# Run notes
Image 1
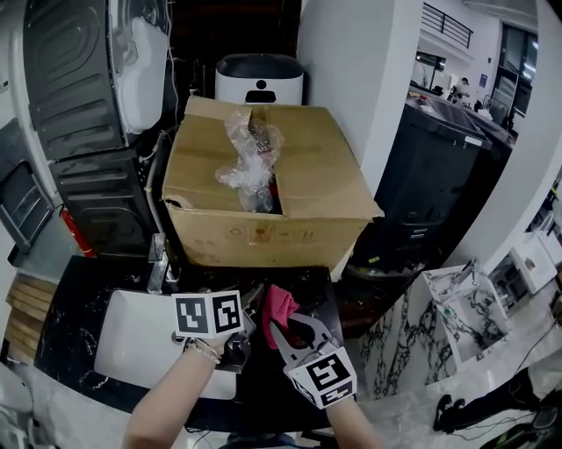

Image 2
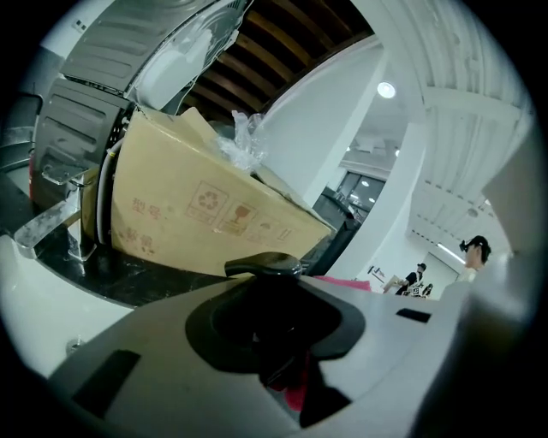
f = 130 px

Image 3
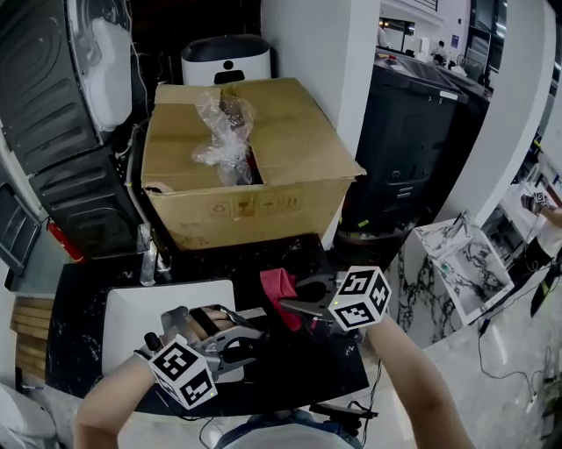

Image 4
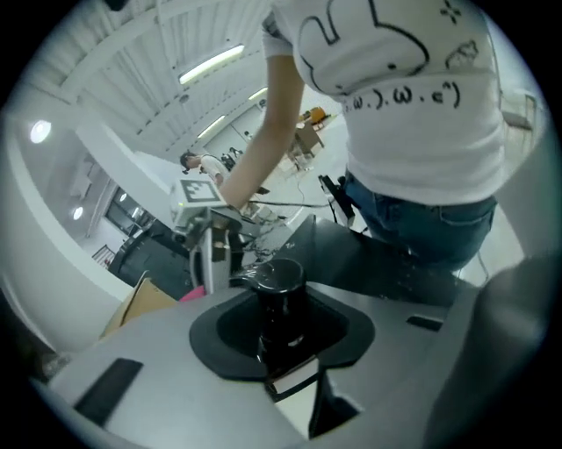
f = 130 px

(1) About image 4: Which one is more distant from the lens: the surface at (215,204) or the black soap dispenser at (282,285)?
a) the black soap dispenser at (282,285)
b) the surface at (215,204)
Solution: b
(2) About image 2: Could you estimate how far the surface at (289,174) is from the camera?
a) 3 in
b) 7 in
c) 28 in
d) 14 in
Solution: c
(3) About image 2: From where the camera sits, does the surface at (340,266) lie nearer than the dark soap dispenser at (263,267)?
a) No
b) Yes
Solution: a
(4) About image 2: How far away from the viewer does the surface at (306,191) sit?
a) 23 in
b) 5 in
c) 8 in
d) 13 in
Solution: a
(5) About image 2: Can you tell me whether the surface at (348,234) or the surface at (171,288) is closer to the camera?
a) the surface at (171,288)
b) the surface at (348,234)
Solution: a
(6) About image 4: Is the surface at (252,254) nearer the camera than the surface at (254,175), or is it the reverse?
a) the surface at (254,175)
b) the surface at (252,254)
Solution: a
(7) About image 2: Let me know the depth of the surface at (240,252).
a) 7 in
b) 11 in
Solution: b
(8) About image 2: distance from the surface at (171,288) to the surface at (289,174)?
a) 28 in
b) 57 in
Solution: a
